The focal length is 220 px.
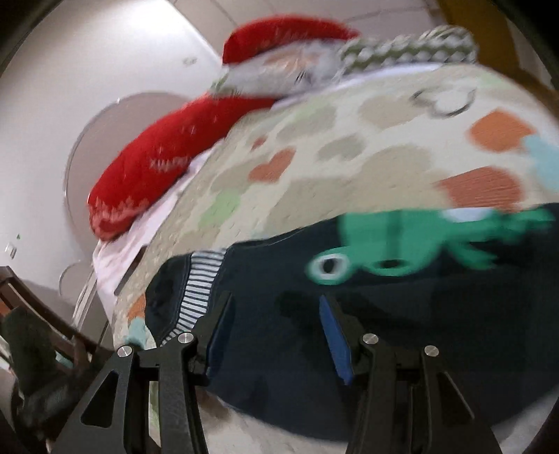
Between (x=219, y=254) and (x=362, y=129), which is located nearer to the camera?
(x=219, y=254)

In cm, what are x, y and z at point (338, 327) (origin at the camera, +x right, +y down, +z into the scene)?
(2.7, 3.8, 8.5)

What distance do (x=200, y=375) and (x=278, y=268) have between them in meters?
0.115

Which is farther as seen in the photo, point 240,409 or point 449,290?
point 240,409

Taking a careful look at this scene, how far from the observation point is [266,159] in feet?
1.179

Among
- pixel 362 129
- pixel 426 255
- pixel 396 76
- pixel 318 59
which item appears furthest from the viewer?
pixel 318 59

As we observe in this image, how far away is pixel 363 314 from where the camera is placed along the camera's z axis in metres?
0.118

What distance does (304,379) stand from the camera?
0.112m

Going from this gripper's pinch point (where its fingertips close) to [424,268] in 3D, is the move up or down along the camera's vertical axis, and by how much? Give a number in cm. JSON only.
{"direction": "up", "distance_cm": 1.9}

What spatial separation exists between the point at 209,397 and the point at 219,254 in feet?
0.461

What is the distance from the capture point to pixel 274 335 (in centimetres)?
14.0

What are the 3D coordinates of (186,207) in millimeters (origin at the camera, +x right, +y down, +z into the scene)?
(-195, -71, 437)

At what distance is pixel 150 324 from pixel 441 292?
0.275 m

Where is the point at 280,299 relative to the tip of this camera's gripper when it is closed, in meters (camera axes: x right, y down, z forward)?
(0.002, 0.007, 0.023)

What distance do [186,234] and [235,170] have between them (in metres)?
0.160

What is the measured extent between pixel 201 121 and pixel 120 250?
22.27 inches

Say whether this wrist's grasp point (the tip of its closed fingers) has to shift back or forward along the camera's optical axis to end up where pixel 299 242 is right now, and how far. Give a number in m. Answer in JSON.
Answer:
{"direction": "forward", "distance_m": 0.046}

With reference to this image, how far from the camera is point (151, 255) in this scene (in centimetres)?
39.6

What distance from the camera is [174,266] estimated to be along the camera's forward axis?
0.227m

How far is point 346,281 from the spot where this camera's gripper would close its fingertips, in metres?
0.048

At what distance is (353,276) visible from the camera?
0.449 feet

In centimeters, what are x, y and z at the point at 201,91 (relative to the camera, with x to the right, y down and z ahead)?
(-71.7, -142.3, 159.8)

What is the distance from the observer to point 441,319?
3.52 inches

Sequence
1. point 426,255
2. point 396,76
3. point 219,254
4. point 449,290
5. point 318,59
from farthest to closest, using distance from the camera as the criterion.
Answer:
point 318,59
point 396,76
point 219,254
point 426,255
point 449,290

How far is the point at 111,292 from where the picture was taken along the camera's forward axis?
0.418 meters

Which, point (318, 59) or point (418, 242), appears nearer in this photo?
point (418, 242)

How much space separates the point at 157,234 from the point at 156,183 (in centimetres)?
35.0
